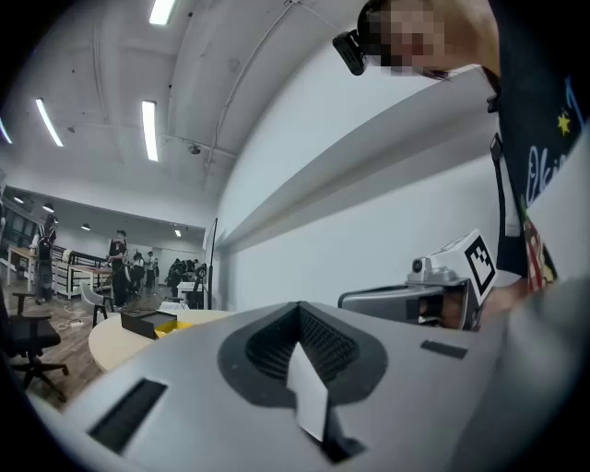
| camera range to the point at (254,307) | 103.3 centimeters |
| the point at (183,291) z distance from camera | 221.5 centimeters |
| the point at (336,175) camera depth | 56.4 centimeters |
